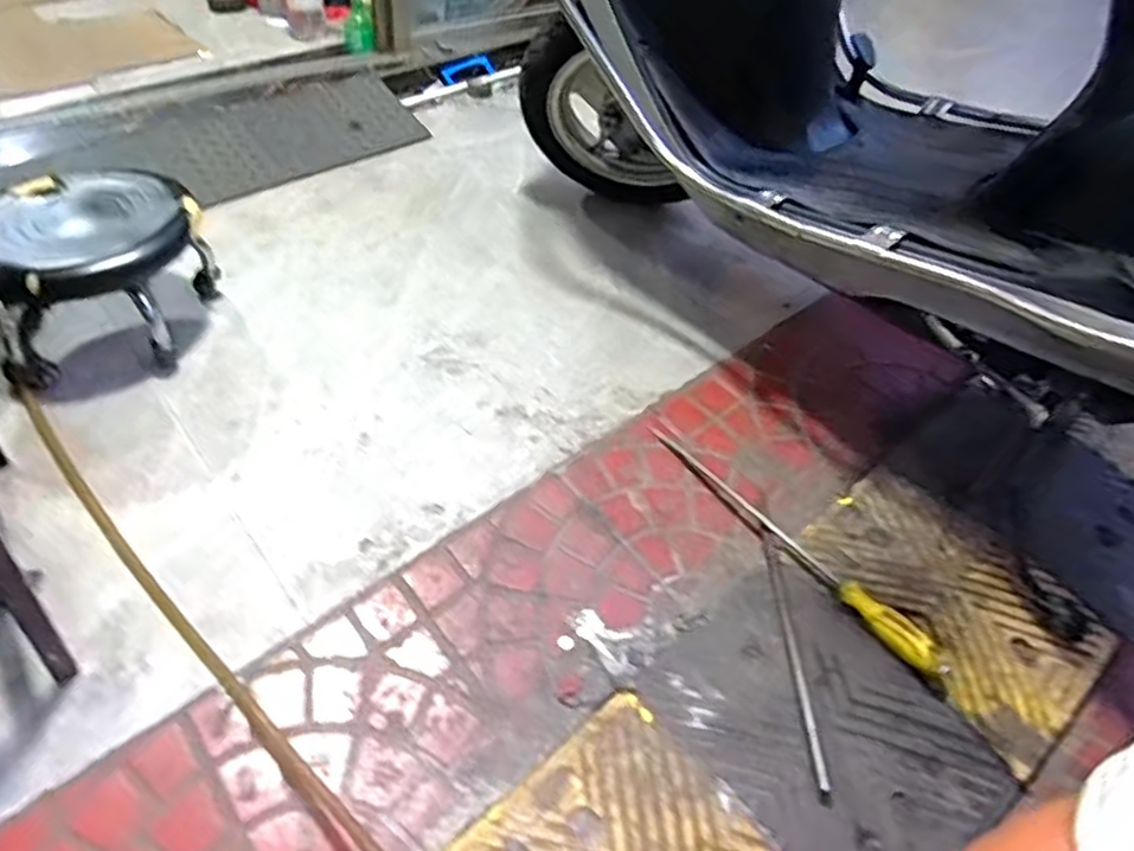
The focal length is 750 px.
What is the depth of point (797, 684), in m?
0.802
